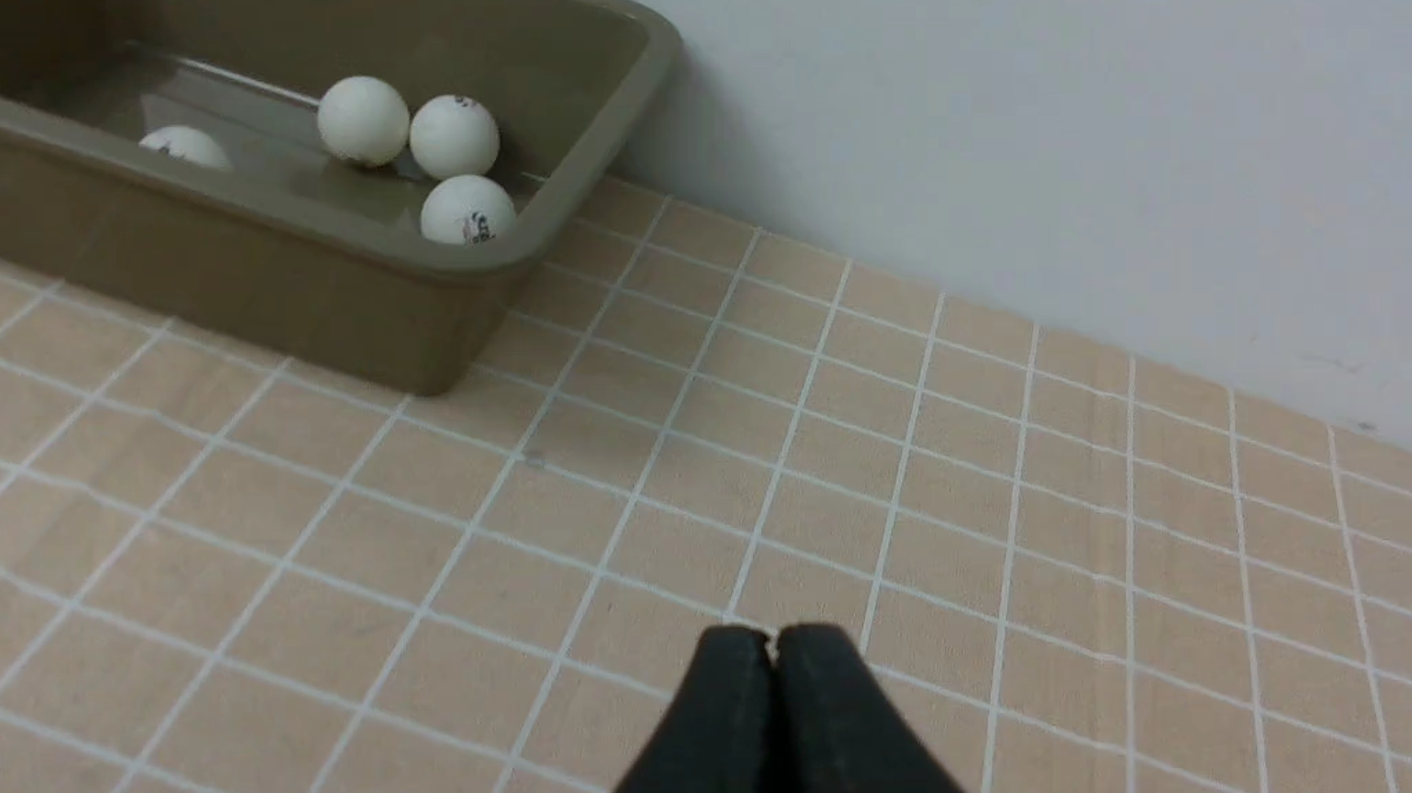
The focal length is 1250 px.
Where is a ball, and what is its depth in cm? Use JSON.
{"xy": [365, 116], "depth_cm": 56.9}
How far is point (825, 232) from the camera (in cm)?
62.6
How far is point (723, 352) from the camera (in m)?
0.55
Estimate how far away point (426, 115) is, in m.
0.57
